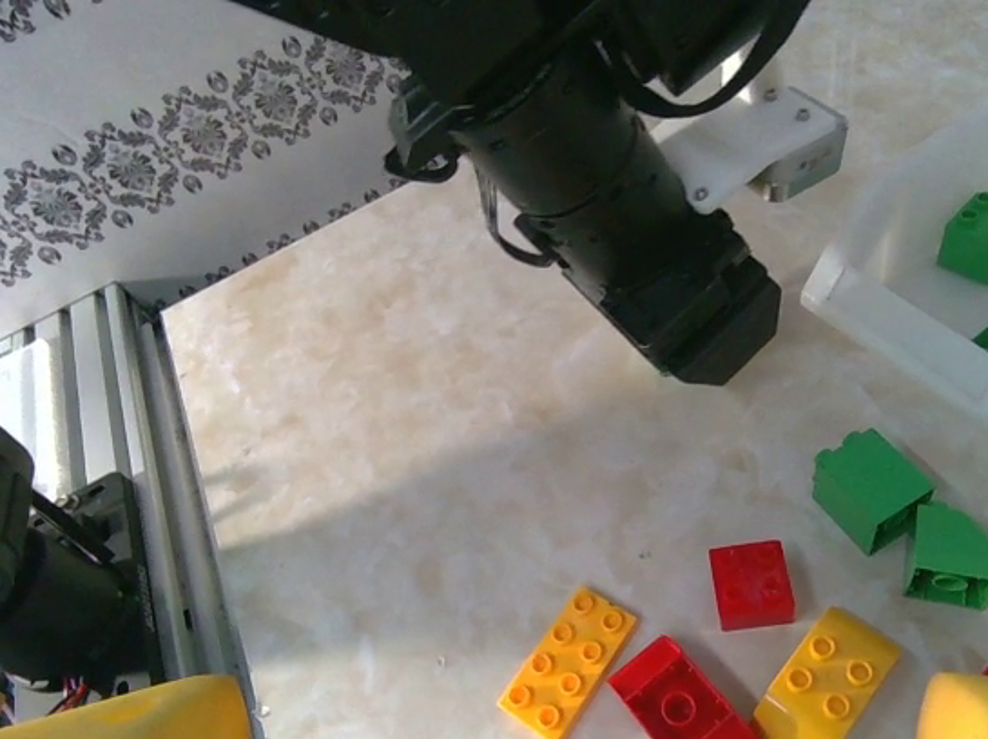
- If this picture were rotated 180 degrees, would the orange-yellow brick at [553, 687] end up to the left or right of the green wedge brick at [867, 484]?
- Right.
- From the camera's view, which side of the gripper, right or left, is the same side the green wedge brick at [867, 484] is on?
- Right.
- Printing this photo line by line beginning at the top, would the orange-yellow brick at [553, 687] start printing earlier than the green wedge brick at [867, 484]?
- No.
